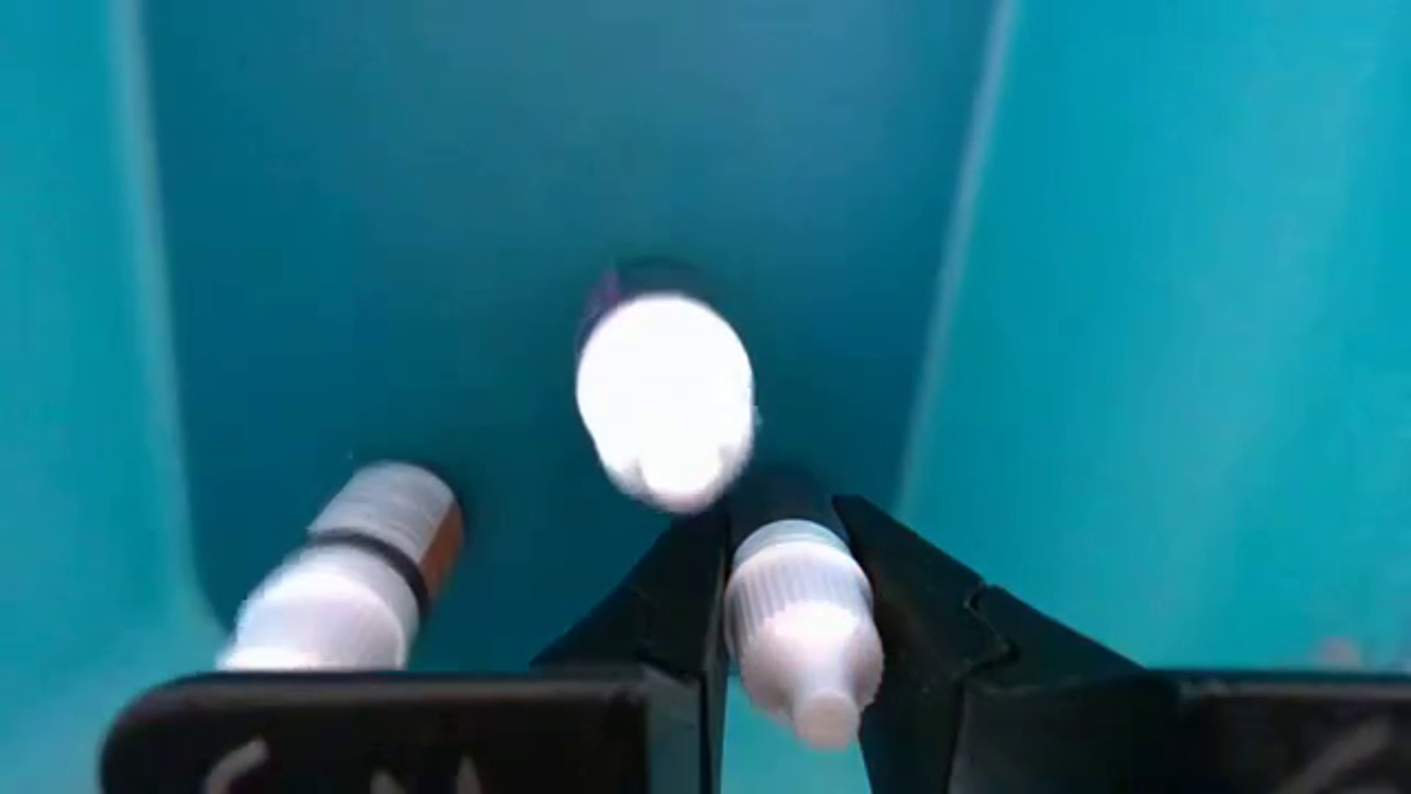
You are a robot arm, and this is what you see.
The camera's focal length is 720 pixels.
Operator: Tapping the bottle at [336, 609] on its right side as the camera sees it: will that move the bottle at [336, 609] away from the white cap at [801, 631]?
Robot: Yes.
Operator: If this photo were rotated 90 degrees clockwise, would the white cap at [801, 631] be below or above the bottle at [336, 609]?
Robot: Below.
